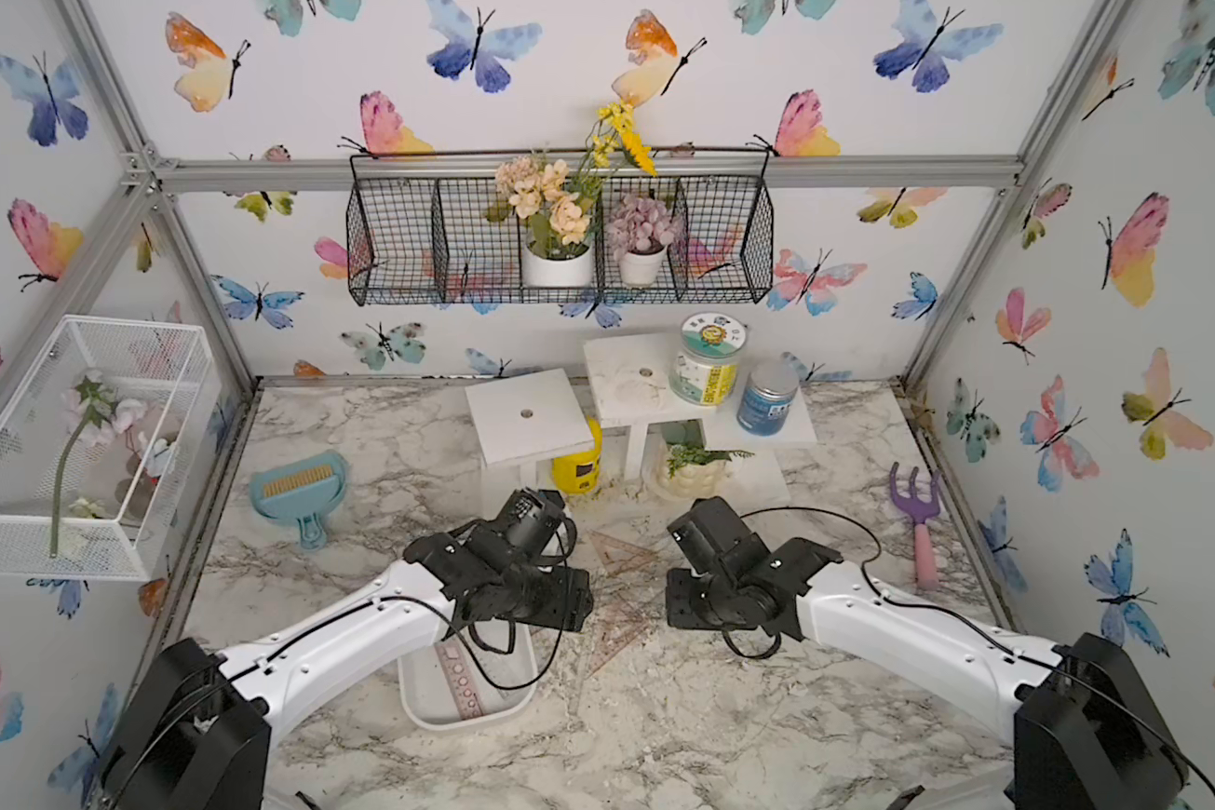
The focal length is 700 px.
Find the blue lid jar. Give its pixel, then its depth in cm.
(763, 405), 90.4 cm
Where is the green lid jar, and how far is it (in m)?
(706, 368), 0.841 m
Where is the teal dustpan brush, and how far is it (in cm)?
(289, 494), 107.3 cm
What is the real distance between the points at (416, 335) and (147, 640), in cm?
61.6
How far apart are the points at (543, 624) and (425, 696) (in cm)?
24.0
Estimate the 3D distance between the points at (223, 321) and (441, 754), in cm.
77.3
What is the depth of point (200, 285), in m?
1.08
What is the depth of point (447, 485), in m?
1.10
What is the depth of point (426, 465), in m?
1.12
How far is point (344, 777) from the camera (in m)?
0.83
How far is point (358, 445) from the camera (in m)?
1.15
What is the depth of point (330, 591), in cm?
98.0
